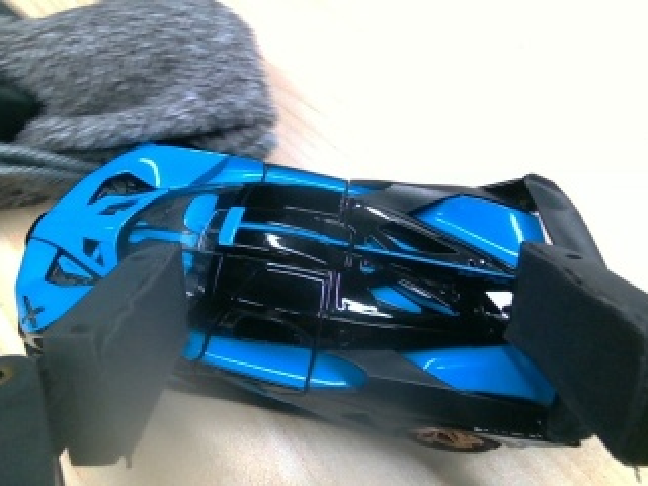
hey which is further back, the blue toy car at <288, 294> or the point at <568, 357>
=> The blue toy car at <288, 294>
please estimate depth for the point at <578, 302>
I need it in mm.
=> ~70 mm
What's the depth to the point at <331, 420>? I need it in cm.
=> ~10.7 cm
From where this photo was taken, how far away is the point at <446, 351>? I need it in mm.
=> ~97 mm
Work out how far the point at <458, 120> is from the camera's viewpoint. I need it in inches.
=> ~7.1 in
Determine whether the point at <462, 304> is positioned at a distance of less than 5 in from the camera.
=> Yes
